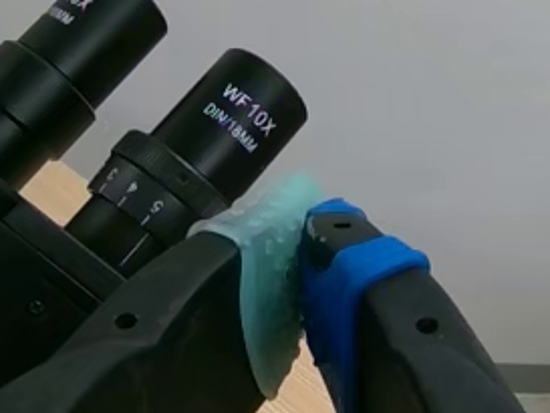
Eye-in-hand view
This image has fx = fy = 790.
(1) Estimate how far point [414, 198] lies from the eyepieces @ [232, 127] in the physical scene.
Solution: Approximately 110.1 centimeters.
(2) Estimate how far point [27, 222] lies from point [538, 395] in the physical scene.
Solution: Approximately 155.6 centimeters.
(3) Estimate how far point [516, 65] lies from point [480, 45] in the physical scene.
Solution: Approximately 6.6 centimeters.
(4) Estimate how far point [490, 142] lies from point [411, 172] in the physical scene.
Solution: Approximately 13.2 centimeters.
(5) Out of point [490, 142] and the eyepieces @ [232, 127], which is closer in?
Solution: That's the eyepieces @ [232, 127].
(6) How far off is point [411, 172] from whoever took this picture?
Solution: Looks like 123.5 centimeters.
